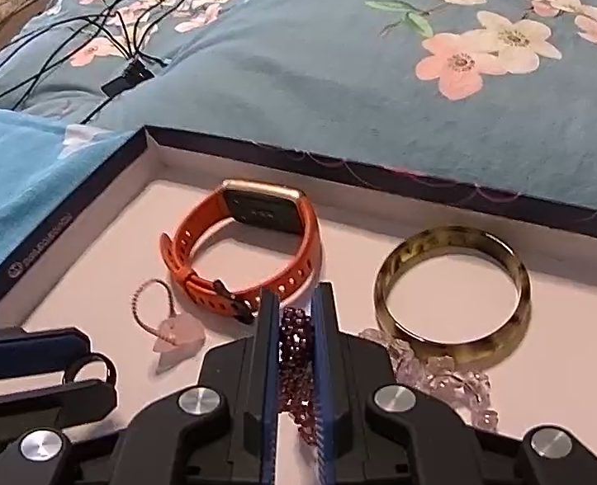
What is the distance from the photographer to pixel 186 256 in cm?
23.0

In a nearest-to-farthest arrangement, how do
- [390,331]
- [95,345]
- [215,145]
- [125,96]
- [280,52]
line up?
1. [390,331]
2. [95,345]
3. [215,145]
4. [280,52]
5. [125,96]

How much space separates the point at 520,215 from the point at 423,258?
0.147 ft

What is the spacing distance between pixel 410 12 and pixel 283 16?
0.141m

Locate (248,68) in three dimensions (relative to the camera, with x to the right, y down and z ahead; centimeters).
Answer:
(-4.8, -16.9, 47.3)

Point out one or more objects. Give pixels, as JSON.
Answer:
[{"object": "purple bead bracelet", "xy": [299, 372]}]

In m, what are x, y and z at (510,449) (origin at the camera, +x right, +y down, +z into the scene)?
(0.036, 0.037, 0.077)

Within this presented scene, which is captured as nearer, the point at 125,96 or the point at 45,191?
the point at 45,191

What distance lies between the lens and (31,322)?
0.769 ft

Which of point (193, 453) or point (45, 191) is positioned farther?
point (45, 191)

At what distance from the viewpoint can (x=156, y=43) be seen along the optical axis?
0.713m

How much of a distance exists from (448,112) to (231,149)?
207mm

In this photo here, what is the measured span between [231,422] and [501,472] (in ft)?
0.150

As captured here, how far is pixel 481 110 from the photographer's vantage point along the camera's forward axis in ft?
1.228

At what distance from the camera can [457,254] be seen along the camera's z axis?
209mm

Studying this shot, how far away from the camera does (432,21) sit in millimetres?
442

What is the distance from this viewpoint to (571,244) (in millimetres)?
184

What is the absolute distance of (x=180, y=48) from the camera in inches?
26.26
